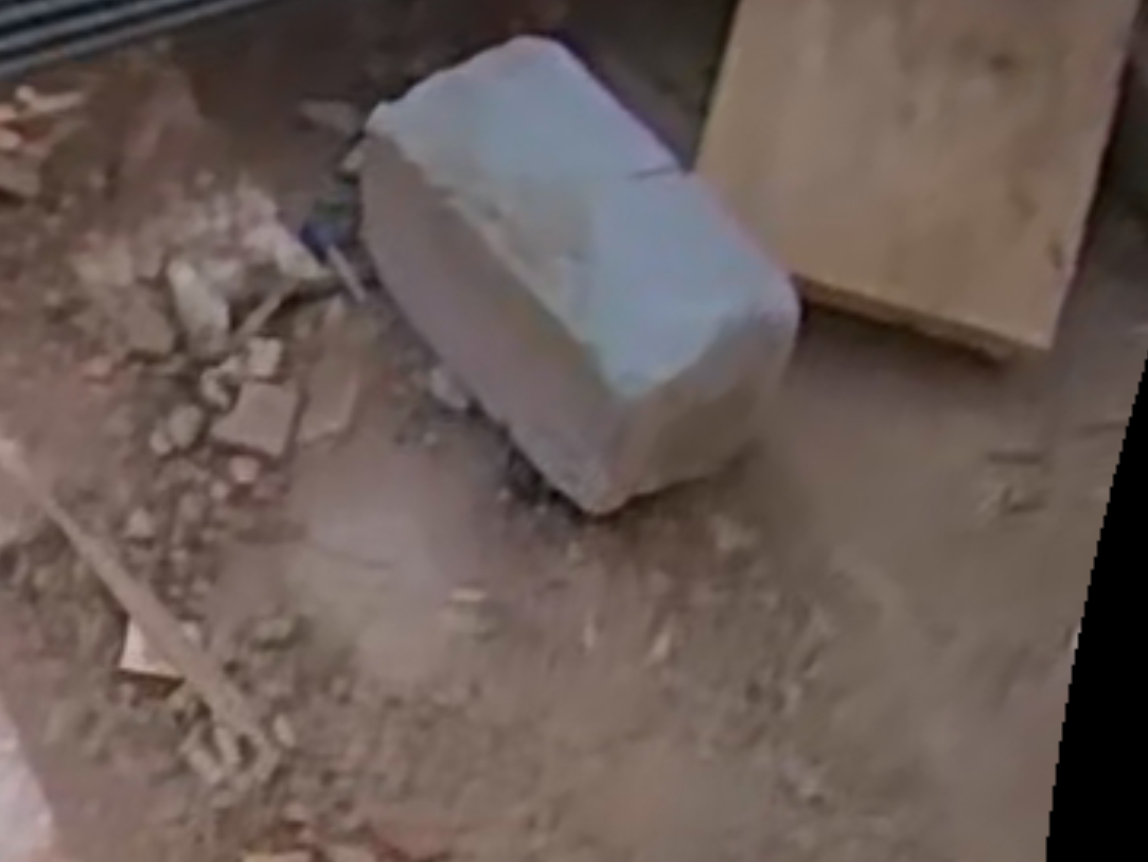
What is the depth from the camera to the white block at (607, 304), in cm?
103.1
